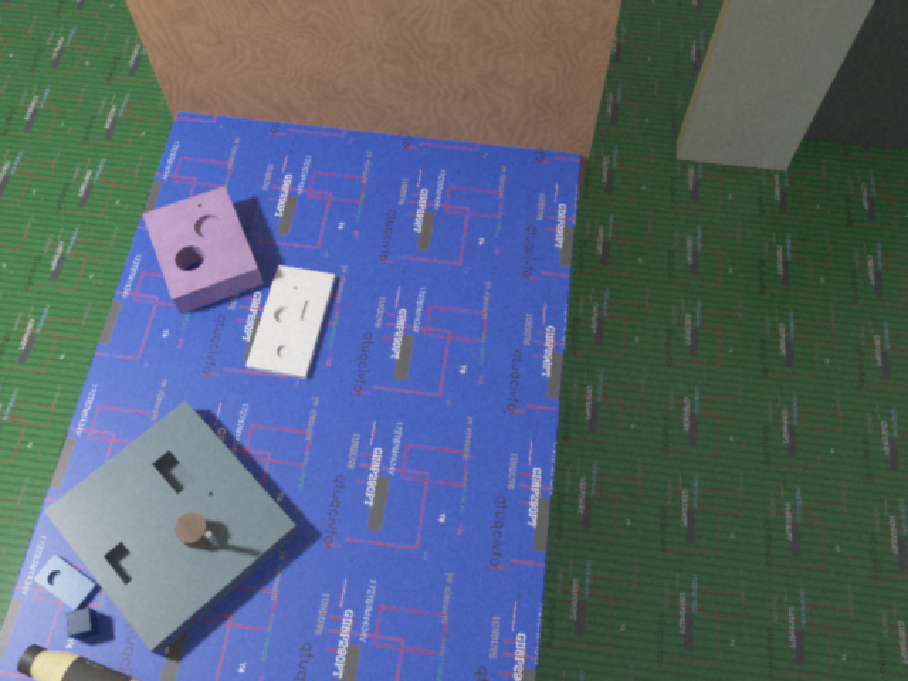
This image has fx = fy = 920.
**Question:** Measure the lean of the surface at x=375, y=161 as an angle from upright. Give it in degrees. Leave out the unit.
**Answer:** 90

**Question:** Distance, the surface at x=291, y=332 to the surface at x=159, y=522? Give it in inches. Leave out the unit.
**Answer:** 11

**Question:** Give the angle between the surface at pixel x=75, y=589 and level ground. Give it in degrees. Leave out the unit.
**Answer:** 0

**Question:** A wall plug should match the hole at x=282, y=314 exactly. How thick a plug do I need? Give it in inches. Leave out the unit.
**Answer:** 1

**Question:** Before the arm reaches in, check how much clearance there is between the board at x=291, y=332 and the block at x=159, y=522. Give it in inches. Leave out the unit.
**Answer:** 3

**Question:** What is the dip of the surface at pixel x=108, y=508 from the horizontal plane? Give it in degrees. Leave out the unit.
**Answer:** 0

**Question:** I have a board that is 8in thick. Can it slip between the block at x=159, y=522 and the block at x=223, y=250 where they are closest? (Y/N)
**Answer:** N

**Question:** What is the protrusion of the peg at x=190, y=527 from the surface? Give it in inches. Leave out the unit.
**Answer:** 1

